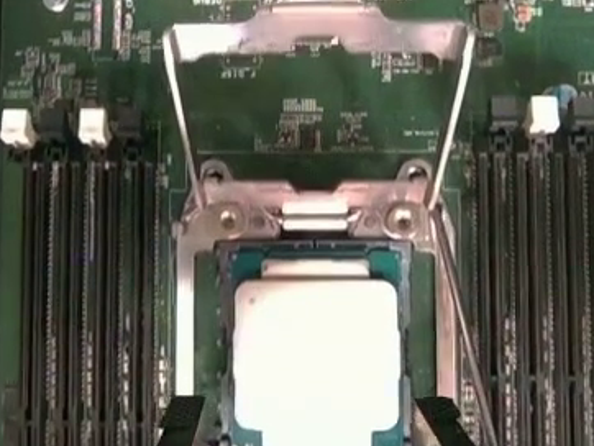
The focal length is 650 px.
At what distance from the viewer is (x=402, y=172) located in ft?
0.59

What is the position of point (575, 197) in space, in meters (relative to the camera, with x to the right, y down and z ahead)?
(0.075, -0.007, 0.177)

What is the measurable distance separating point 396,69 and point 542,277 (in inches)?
2.71

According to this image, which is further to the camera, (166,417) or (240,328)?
(240,328)

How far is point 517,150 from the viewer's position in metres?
0.17

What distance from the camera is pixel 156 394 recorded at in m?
0.18

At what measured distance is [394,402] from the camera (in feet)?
0.57

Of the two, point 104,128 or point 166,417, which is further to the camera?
point 104,128

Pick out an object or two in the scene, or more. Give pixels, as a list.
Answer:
- cpu cover (322,27)

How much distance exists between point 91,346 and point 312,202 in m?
0.07

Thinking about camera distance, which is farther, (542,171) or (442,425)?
(542,171)

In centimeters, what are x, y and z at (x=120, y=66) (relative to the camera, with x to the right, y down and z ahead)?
(-5.0, -4.5, 18.1)

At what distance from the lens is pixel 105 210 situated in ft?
0.59

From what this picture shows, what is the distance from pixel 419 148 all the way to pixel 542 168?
0.03m

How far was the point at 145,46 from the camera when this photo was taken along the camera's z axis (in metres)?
0.18

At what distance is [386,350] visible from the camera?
6.81 inches

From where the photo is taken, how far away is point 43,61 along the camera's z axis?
0.18 meters
